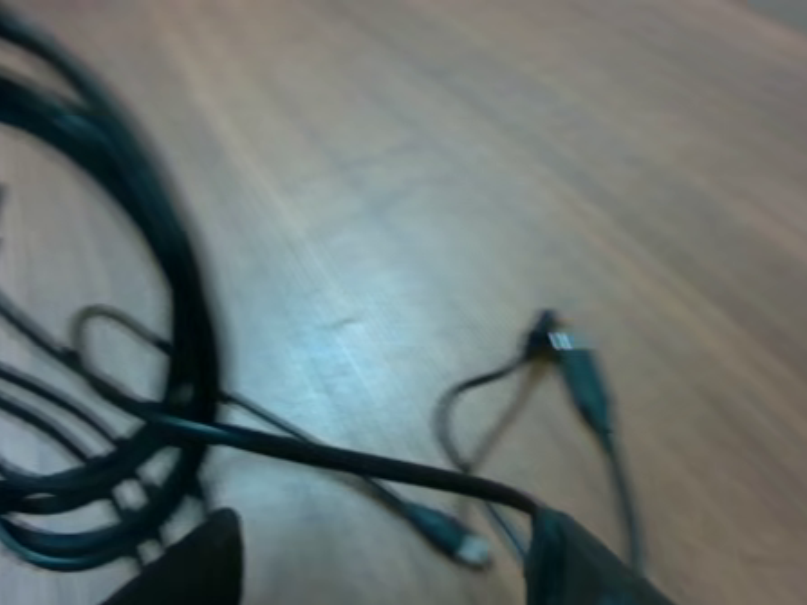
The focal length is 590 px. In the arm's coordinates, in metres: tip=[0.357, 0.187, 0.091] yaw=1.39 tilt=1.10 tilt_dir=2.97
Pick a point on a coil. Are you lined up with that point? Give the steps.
Coil: pixel (38, 450)
Going straight down, the gripper lands: below the image
Offset right in the image ~ -0.142 m
Offset up in the image ~ 0.071 m
Image right, in the arm's axes = (cos(yaw), sin(yaw)) = (cos(1.39), sin(1.39)) = (0.180, 0.984)
Image up, in the arm's axes = (-sin(yaw), cos(yaw)) = (-0.984, 0.180)
Move = offset right * image right + offset up * image up = -0.142 * (0.180, 0.984) + 0.071 * (-0.984, 0.180) = (-0.095, -0.127) m
Goal = tip + move = (0.357, 0.187) + (-0.095, -0.127) = (0.262, 0.060) m
Length of the move = sqrt((-0.095)**2 + (-0.127)**2) = 0.159 m
Lined up (within 0.02 m)? 0.159 >= 0.02, so no
